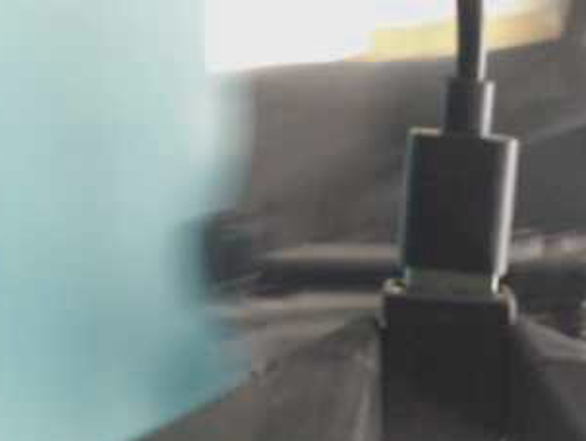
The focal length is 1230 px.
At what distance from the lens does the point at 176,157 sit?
49.6cm

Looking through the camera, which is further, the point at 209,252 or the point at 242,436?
the point at 209,252

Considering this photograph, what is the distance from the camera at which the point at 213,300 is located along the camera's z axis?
1.738ft

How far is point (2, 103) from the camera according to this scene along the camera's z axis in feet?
1.234

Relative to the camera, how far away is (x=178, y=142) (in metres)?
0.498

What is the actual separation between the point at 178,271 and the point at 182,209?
2.5cm

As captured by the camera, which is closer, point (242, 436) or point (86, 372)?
point (242, 436)

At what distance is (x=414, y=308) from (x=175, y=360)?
34.3 centimetres

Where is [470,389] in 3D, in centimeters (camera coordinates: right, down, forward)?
(2.3, 2.2, 15.5)

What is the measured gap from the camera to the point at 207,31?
52.7 centimetres

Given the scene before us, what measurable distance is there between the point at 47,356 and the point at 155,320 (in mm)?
81

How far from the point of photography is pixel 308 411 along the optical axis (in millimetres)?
109

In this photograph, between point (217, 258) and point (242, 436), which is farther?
point (217, 258)

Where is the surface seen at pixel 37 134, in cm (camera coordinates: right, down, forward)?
(-8.0, -2.7, 39.4)

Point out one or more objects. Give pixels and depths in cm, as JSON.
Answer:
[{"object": "USB", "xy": [453, 225], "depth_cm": 15.9}]

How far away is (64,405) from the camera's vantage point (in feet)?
1.333

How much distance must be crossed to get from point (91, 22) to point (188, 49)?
83 millimetres

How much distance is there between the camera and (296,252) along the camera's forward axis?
0.567 meters
